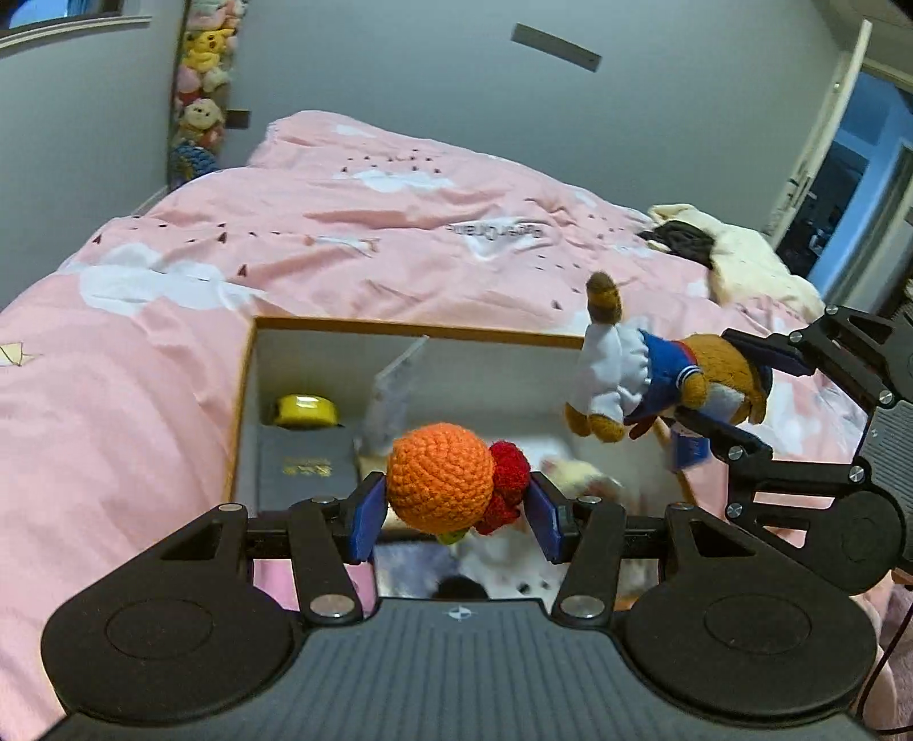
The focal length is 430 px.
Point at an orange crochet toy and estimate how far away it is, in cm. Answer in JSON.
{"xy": [448, 484], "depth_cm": 13.7}
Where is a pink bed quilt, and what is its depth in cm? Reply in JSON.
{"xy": [347, 217], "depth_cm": 57.9}
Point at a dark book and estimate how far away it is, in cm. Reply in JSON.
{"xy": [302, 464], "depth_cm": 29.0}
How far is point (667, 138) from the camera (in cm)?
166.9
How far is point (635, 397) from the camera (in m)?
0.190
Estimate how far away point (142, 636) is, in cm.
4.2
